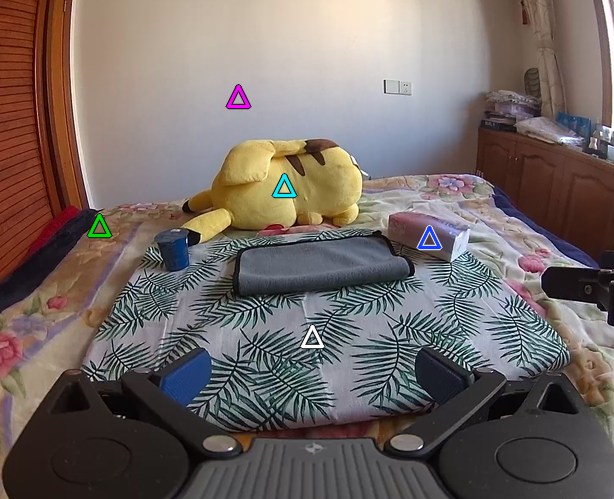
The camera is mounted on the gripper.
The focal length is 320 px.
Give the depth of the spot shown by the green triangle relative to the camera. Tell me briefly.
Approximately 75.7 centimetres.
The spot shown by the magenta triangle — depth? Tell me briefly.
Roughly 156.0 centimetres.
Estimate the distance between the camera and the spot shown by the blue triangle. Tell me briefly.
It's 57.6 centimetres away.
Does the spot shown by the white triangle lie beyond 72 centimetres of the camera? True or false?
False.
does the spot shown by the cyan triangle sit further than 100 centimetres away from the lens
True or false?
False.
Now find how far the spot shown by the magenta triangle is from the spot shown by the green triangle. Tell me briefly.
112.2 centimetres
